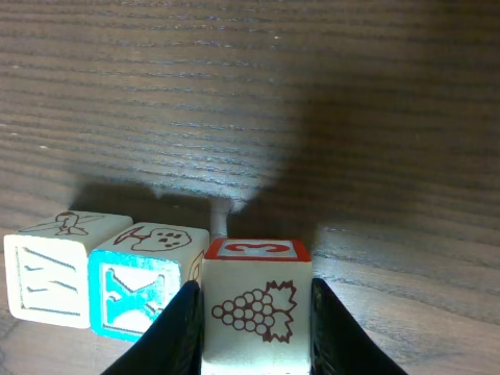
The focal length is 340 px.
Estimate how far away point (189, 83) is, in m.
0.12
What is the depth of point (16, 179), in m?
0.14
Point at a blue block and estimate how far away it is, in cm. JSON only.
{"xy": [133, 280], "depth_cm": 10.2}
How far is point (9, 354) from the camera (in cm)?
15.6
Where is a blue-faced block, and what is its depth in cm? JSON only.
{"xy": [147, 260], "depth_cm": 10.0}
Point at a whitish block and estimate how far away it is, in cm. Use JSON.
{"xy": [256, 270], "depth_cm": 8.8}
